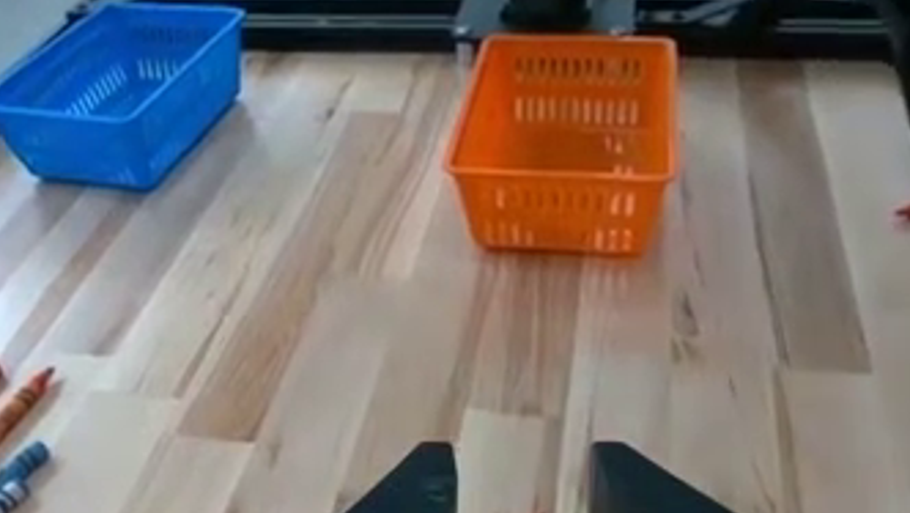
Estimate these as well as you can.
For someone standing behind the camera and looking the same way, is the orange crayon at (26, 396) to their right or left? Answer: Left
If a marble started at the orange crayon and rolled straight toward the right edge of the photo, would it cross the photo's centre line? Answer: Yes
